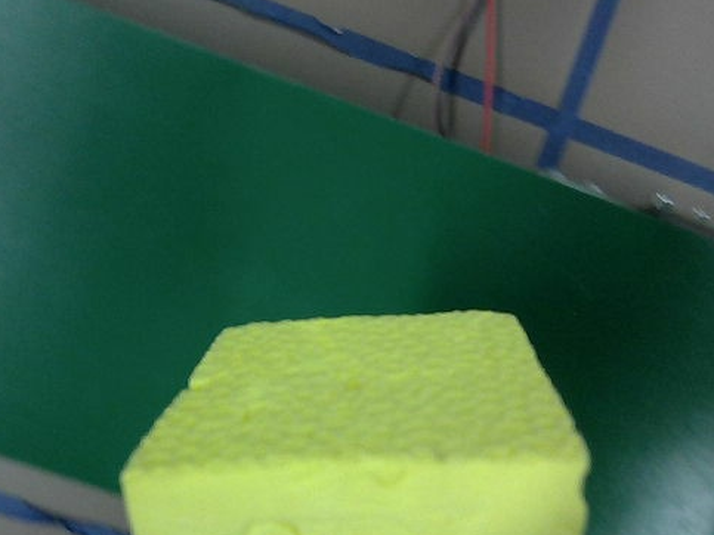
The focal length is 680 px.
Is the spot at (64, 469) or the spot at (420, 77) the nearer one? The spot at (64, 469)
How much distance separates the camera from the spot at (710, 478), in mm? About 246 mm
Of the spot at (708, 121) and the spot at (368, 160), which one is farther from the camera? The spot at (708, 121)
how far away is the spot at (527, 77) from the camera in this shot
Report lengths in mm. About 296 mm
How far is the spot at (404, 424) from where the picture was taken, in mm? About 109 mm
